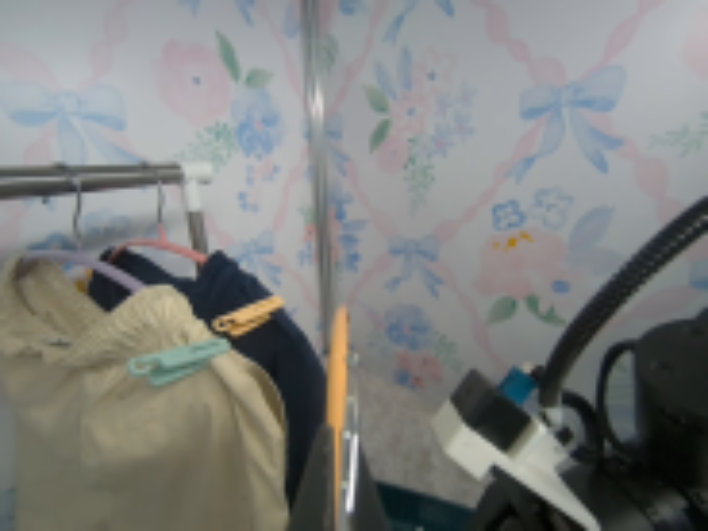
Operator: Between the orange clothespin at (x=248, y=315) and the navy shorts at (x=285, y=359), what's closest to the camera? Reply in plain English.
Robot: The orange clothespin is the nearer one.
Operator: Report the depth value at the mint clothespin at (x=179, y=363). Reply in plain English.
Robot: Somewhere near 20 centimeters.
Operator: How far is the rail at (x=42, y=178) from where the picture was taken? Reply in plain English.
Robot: 24 centimeters or so.
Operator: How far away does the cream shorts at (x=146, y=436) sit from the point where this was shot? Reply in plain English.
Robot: 25 centimeters.
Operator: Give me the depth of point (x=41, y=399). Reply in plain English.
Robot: I'd estimate 31 centimeters.
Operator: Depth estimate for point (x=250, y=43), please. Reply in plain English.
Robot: 64 centimeters from the camera.
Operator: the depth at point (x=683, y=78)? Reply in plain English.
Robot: Roughly 46 centimeters.
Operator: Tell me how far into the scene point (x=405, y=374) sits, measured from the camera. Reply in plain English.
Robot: I'd estimate 89 centimeters.
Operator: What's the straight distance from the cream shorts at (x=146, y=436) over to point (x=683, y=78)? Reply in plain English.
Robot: 81 centimeters or so.
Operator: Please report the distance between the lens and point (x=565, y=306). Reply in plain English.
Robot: Around 62 centimeters.
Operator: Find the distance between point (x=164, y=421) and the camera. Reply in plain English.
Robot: 25 centimeters, roughly.
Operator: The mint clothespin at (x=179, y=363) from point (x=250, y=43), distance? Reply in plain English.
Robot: It's about 68 centimeters.
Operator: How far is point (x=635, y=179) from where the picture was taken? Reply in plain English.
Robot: It's roughly 52 centimeters from the lens.
